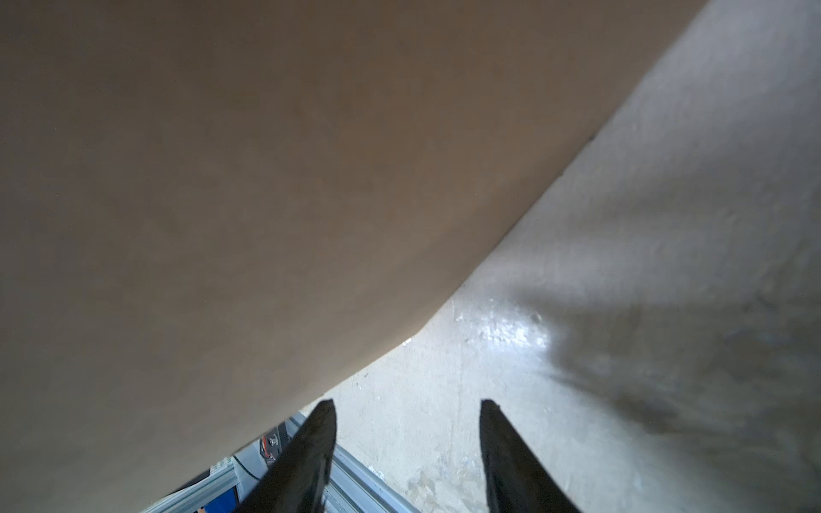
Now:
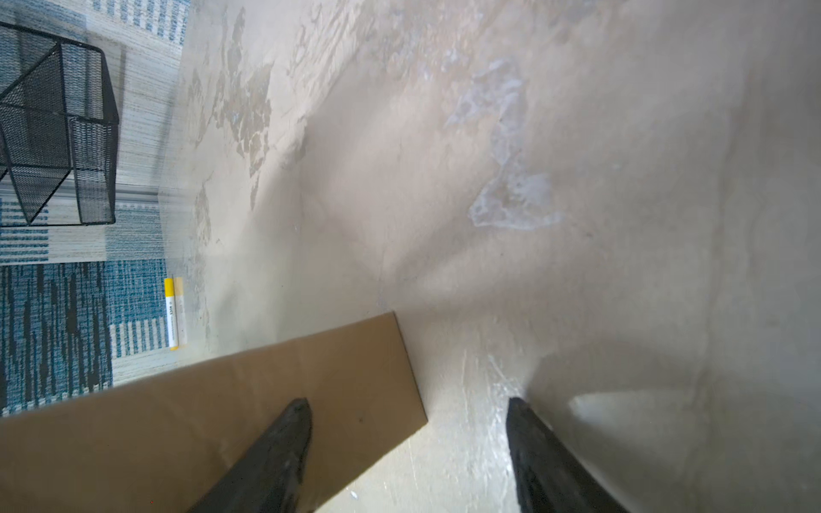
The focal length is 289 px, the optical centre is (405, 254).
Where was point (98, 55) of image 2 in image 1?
out of view
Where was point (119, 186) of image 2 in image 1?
out of view
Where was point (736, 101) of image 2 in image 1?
out of view
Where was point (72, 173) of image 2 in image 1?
out of view
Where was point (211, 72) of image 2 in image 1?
out of view
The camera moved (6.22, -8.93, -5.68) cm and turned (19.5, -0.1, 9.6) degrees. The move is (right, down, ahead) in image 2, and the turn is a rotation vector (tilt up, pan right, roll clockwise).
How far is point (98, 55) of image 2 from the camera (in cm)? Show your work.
In image 1: out of view, so can't triangulate
Depth by eye ≈ 43.6 cm
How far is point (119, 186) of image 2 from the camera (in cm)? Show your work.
In image 1: out of view, so can't triangulate
Depth by eye ≈ 68.5 cm
